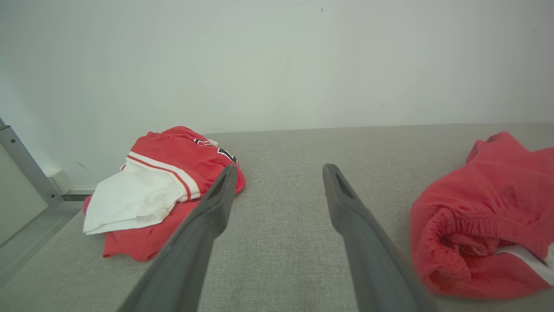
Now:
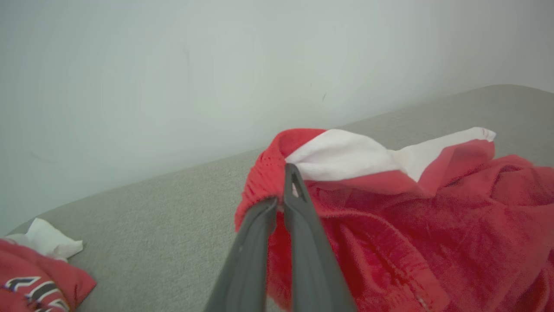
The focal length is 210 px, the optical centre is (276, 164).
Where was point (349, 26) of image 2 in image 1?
[414, 48]
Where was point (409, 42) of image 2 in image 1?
[471, 66]
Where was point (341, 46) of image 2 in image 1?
[405, 62]
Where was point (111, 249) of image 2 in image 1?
[230, 149]
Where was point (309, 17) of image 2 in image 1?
[381, 39]
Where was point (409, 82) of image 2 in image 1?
[468, 102]
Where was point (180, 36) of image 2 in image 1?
[287, 44]
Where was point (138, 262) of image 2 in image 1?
[246, 154]
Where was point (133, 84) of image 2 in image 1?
[252, 71]
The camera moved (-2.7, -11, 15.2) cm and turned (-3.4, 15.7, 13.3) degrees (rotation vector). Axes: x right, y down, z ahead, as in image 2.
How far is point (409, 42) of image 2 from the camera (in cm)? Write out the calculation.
Match in image 1: (471, 66)
Lens distortion: too large to triangulate
Depth ≈ 49.0 cm
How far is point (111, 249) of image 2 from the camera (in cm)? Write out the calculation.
Match in image 1: (230, 149)
Lens distortion: too large to triangulate
Depth ≈ 21.5 cm
